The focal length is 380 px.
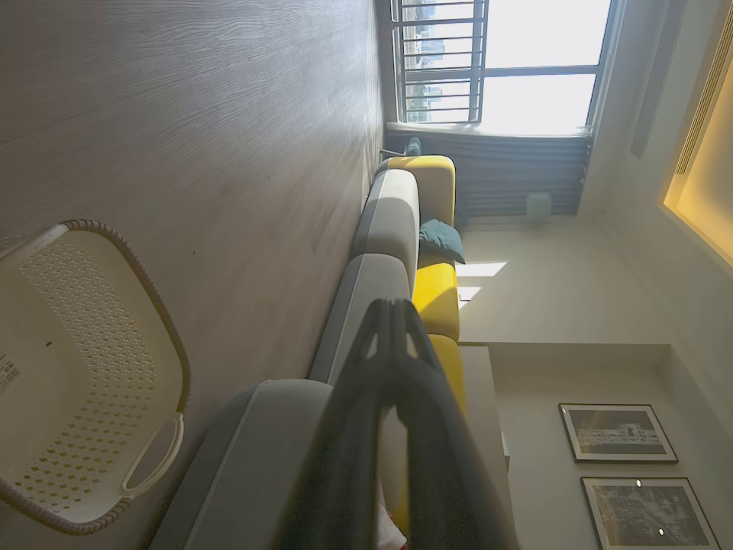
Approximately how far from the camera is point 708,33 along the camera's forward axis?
2.392 meters

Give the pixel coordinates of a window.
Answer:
(496,61)

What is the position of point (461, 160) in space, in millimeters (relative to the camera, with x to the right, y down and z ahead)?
(920, -1124, 3531)

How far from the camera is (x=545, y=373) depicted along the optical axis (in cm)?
242.1

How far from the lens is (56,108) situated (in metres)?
0.503

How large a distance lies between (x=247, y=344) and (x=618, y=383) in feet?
7.913

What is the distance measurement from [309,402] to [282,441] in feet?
0.288

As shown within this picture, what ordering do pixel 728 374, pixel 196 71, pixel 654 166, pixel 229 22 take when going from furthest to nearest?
pixel 654 166
pixel 728 374
pixel 229 22
pixel 196 71

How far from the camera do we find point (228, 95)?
2.961 feet

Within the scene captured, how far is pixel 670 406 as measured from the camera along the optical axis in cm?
212.8

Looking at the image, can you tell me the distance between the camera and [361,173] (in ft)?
7.892

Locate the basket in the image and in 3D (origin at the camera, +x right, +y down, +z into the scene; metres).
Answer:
(171, 344), at (-0.260, 0.093, 0.523)

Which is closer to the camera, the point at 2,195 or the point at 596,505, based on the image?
the point at 2,195

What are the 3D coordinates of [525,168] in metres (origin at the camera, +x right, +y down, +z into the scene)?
(1.563, -1.054, 3.511)

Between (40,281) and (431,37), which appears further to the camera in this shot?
(431,37)

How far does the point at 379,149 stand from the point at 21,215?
2.857m

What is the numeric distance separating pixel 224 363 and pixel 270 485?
34.4cm

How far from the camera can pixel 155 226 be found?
685 millimetres

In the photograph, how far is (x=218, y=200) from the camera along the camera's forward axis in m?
0.873
